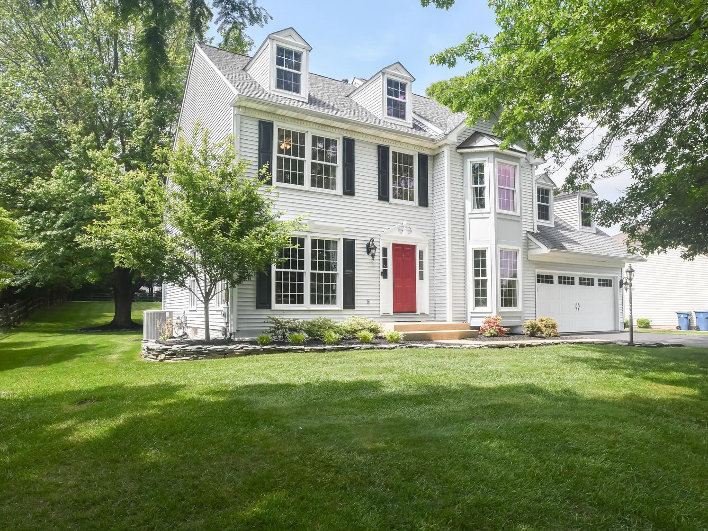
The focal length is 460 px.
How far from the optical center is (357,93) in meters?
15.3

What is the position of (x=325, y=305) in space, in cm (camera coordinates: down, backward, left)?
(108, -1232, 78)

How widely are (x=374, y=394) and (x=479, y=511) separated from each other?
2930mm

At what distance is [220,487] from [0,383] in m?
5.90

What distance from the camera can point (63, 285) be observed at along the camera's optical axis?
26399mm

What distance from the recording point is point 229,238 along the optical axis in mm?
9652

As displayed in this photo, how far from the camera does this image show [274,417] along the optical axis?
4.69m

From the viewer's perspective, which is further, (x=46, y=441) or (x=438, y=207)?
(x=438, y=207)

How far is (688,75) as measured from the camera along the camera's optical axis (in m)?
6.46

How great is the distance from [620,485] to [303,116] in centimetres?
1103

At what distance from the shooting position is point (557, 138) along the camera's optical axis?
31.0 ft

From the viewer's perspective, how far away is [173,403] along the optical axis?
5293mm

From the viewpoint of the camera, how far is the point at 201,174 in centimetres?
985

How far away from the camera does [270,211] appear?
1139cm

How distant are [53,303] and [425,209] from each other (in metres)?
25.0

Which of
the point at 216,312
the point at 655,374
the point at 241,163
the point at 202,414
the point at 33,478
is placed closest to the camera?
the point at 33,478

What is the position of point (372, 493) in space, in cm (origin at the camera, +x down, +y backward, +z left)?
(156, -309, -13)

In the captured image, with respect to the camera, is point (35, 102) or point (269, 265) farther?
point (35, 102)

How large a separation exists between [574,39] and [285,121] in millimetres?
7668

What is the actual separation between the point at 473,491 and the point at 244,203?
818 centimetres

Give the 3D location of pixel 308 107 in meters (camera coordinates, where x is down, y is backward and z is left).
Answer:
(-4.23, -12.50, 1.23)

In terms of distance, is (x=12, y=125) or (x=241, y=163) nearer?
(x=241, y=163)

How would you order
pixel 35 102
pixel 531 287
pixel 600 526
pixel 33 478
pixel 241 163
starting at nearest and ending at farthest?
pixel 600 526 → pixel 33 478 → pixel 241 163 → pixel 531 287 → pixel 35 102
